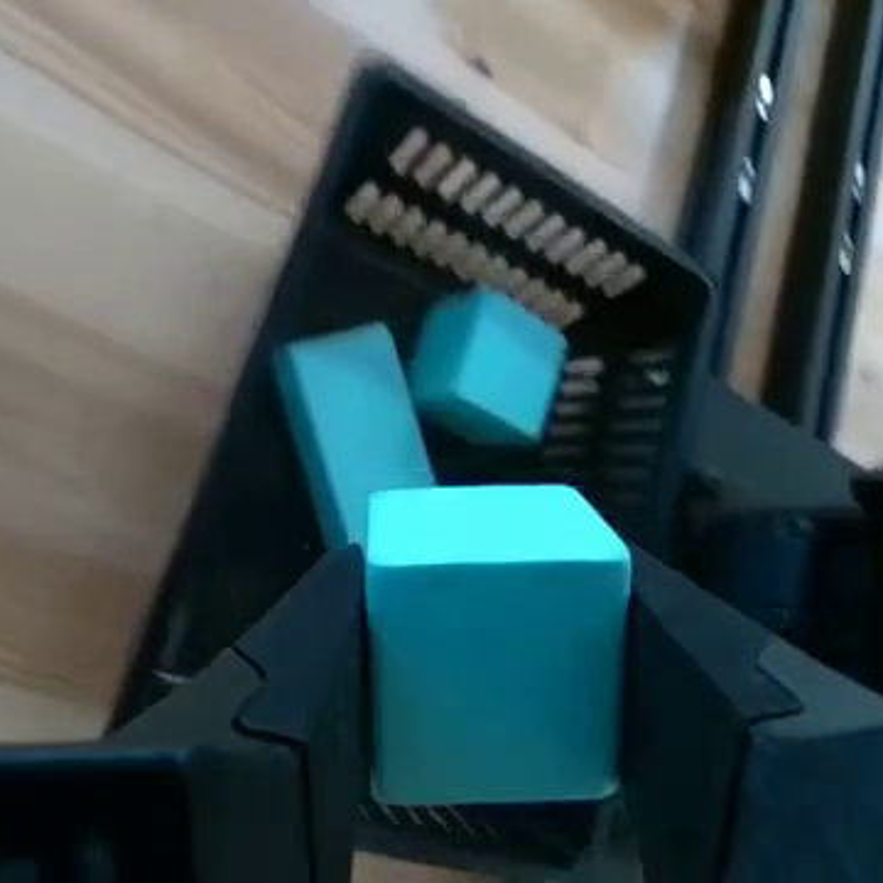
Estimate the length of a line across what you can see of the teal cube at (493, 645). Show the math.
Actual size ≈ 2.8 cm
Edge pixels: (369, 645), (624, 645)
Size in the image = 624 - 369 = 255 px
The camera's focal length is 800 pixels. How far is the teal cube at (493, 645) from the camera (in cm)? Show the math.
Depth = focal length * actual size / size in the image = 800 * 2.8 / 255 = 8.8 cm
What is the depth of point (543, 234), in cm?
20.6
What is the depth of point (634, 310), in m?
0.23
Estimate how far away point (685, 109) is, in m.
0.30
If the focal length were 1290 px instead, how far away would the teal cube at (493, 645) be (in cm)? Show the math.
Depth = focal length * actual size / size in the image = 1290 * 2.8 / 255 = 14.2 cm
